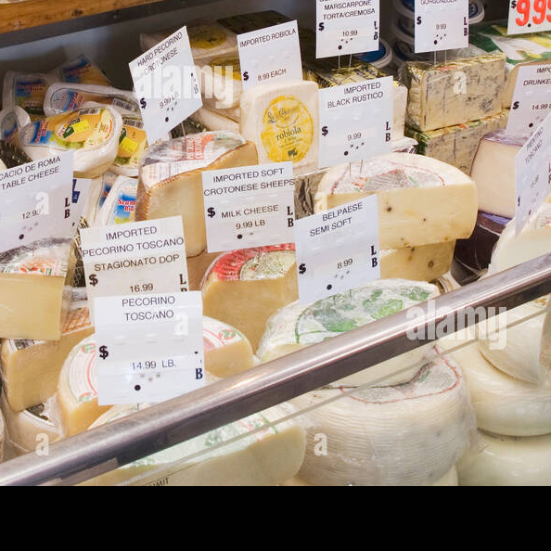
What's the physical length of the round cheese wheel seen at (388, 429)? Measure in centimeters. 14.2 cm
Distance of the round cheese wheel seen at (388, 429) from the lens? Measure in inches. 53.2 in
